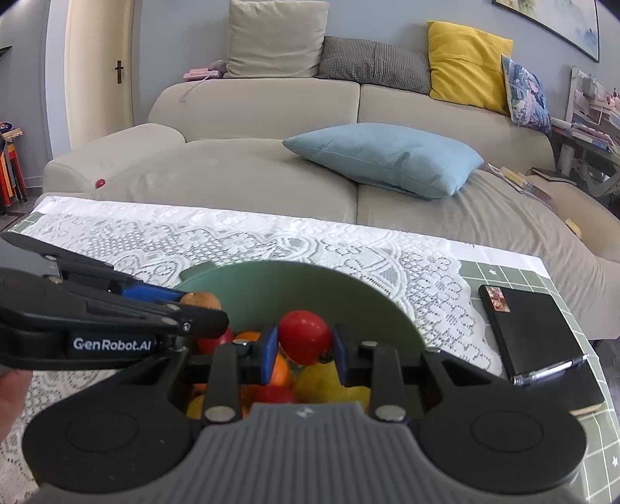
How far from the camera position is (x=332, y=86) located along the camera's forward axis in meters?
1.044

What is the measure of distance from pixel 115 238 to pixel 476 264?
1.975ft

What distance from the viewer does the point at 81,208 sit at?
52.2 cm

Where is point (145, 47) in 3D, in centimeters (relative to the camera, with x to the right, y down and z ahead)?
(-91.1, -121.2, 112.4)

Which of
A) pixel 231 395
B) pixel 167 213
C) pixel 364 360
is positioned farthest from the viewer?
pixel 167 213

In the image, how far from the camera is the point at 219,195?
1.892 feet

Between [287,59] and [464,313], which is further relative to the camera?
[287,59]

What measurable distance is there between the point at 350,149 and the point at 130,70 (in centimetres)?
289.6

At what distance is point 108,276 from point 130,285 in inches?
0.62

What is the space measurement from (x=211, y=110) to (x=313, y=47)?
0.535 m

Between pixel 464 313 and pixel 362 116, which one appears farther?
pixel 362 116

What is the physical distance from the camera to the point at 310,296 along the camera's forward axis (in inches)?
9.60

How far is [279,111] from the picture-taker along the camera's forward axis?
1.079m

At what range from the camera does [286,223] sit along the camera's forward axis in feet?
1.565

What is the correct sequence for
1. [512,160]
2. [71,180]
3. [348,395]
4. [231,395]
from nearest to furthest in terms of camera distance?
[231,395], [348,395], [71,180], [512,160]

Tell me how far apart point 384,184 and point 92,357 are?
25.76 inches

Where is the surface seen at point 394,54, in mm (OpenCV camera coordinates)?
(378, -888, 975)

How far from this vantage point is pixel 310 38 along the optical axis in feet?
3.274

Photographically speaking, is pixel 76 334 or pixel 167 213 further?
pixel 167 213

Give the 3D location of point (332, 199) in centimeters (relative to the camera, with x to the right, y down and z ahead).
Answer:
(5.6, -13.0, 60.8)

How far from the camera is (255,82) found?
42.18 inches

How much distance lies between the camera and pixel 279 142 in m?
0.963

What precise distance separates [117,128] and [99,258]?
2824 mm
